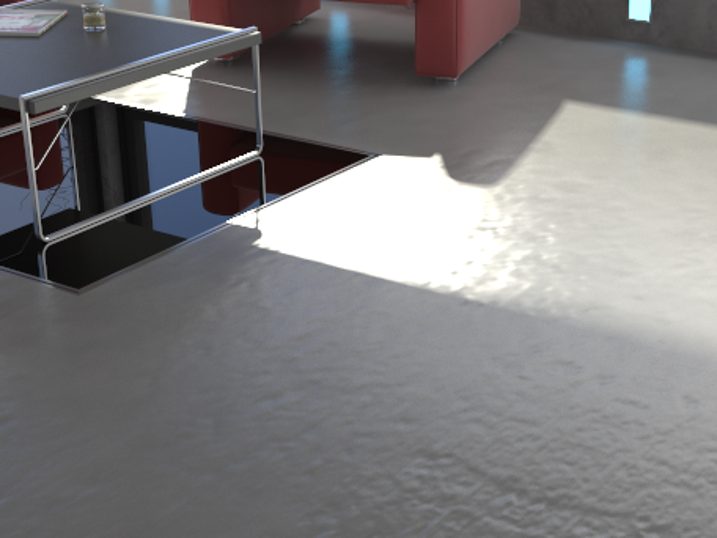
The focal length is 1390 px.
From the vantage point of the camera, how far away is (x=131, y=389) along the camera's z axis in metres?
3.21

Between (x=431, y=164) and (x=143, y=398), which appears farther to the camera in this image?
(x=431, y=164)

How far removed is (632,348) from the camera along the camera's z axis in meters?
3.36

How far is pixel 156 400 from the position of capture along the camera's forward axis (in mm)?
3161

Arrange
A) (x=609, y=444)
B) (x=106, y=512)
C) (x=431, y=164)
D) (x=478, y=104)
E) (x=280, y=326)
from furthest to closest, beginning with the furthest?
(x=478, y=104)
(x=431, y=164)
(x=280, y=326)
(x=609, y=444)
(x=106, y=512)

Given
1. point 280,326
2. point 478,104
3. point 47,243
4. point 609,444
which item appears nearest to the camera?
point 609,444

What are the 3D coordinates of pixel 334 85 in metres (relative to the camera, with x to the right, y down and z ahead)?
(-0.10, -0.73, 5.62)

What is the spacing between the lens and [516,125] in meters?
5.09

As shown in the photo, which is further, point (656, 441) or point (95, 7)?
point (95, 7)

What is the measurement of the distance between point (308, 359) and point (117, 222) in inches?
44.2

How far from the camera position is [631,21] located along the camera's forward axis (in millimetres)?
6241

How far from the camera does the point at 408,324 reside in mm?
3511

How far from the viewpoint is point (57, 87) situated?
399cm

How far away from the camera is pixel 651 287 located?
146 inches

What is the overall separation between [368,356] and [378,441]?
0.41m

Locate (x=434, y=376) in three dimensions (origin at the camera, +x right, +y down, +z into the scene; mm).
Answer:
(179, 252, 3241)

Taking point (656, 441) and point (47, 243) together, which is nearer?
point (656, 441)

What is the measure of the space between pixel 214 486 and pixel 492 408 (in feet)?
2.18

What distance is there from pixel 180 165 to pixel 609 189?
1426 millimetres

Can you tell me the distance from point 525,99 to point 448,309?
2.00 m

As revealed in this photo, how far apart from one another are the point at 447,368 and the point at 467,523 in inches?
26.0

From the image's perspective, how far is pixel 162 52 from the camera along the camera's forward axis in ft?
14.4

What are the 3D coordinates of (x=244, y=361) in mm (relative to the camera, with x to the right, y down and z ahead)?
(-270, 220, 3337)
